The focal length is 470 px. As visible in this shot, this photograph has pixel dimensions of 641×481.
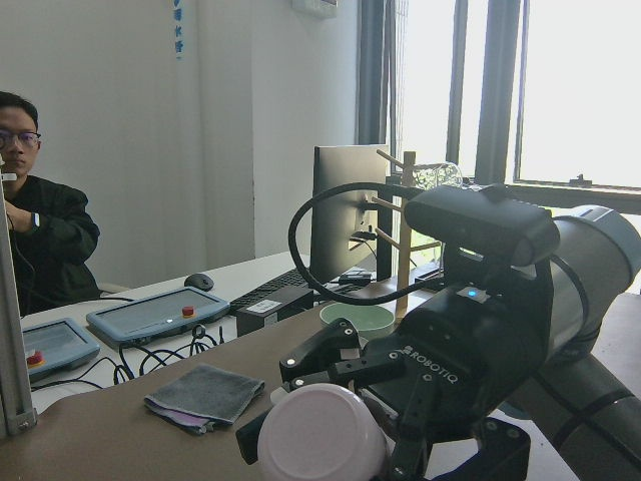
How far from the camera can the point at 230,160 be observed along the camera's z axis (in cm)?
257.3

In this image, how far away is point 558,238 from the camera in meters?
0.245

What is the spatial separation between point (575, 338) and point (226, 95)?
2.453 meters

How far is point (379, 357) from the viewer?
25.9 cm

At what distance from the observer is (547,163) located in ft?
8.846

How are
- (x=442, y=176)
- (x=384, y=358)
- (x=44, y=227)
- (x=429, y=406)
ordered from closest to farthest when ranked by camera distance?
(x=429, y=406)
(x=384, y=358)
(x=442, y=176)
(x=44, y=227)

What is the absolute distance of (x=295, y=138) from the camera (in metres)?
2.763

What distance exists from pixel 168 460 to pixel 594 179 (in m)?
2.716

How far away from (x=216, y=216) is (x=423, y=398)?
2.569 meters

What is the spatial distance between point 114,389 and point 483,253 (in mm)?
605

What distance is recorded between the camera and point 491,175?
282.9 cm

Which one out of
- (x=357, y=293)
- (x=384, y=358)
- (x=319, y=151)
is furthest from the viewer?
(x=357, y=293)

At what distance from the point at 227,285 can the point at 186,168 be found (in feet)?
4.870

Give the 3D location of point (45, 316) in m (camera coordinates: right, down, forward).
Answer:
(-0.724, 0.192, 1.222)

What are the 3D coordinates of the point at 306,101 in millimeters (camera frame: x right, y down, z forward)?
(-84, -848, 2793)

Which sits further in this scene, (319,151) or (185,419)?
(319,151)

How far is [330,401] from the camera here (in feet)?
0.726

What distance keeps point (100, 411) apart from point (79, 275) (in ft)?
3.572

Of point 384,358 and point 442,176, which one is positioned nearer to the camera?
point 384,358

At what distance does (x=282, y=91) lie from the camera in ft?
8.576

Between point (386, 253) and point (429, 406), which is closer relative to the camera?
point (429, 406)

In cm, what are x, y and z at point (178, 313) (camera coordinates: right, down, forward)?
(-35.8, 17.6, 117.4)

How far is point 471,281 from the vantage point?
0.290m
